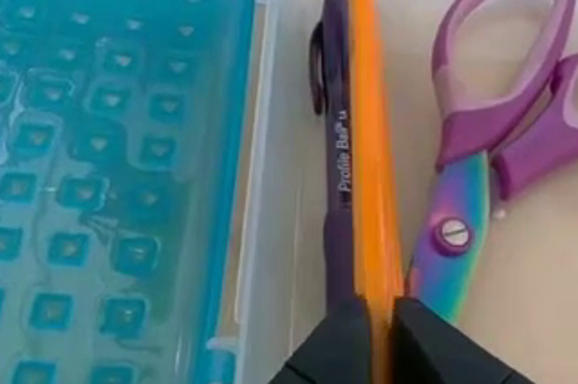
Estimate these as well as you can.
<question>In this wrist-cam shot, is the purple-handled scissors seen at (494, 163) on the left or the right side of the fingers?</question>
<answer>right</answer>
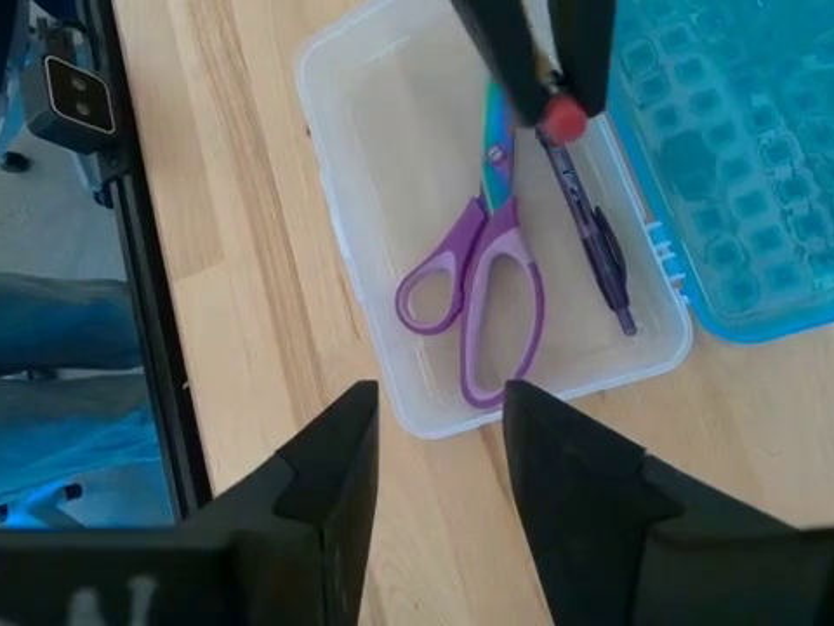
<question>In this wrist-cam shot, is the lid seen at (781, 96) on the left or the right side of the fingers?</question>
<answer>right</answer>
